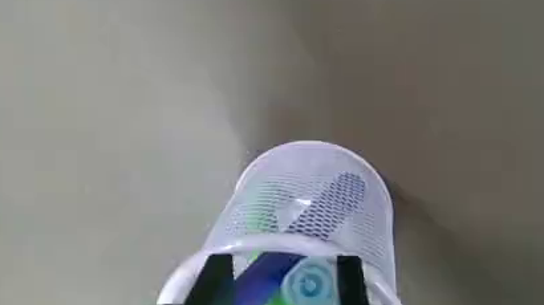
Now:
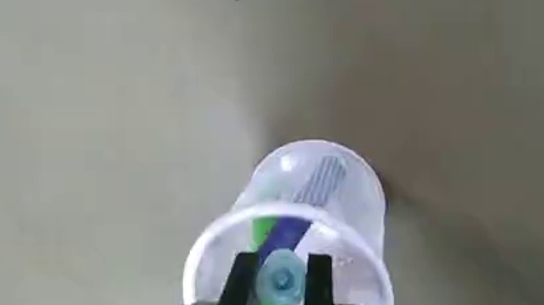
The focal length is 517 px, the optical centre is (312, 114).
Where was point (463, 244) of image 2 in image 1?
[462, 257]
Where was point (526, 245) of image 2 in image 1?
[534, 258]
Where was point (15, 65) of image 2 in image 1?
out of view
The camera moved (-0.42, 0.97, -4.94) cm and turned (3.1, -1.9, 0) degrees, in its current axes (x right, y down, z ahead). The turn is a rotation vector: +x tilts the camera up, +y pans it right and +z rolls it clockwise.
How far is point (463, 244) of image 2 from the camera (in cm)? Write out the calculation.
Match in image 1: (462, 257)
Lens distortion: small
With the camera's turn undone = (462, 257) rotated by (-3.1, 1.9, 0) degrees = (483, 289)
Disparity in y = 289 − 244 = 45 px
Pixels from centre = 289 − 114 = 175 px
Depth = (focal length × move down − pixels from centre × move ahead) / disparity = (517 × 0.97 − 175 × (-4.94)) / 45 = (501.49 − (-864.5)) / 45 = 1365.99 / 45 = 30.4 cm
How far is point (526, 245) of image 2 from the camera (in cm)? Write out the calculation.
Match in image 1: (534, 258)
Lens distortion: small
With the camera's turn undone = (534, 258) rotated by (-3.1, 1.9, 0) degrees = (559, 291)
Disparity in y = 291 − 245 = 46 px
Pixels from centre = 291 − 114 = 177 px
Depth = (focal length × move down − pixels from centre × move ahead) / disparity = (517 × 0.97 − 177 × (-4.94)) / 46 = (501.49 − (-874.38)) / 46 = 1375.87 / 46 = 29.9 cm
